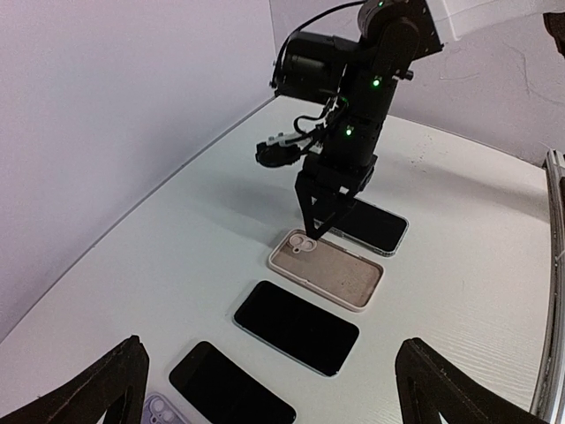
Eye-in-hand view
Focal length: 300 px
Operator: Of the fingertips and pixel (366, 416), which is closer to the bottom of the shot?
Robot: Pixel (366, 416).
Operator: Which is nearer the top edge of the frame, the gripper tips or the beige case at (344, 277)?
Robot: The beige case at (344, 277).
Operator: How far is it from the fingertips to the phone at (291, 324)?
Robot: 26.6 cm.
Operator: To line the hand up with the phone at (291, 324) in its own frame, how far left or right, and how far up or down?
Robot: 2.1 cm right, 18.6 cm down.
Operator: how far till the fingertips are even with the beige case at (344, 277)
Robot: 24.5 cm.
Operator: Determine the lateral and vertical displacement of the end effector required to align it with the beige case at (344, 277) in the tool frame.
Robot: 9.3 cm right, 16.0 cm down.
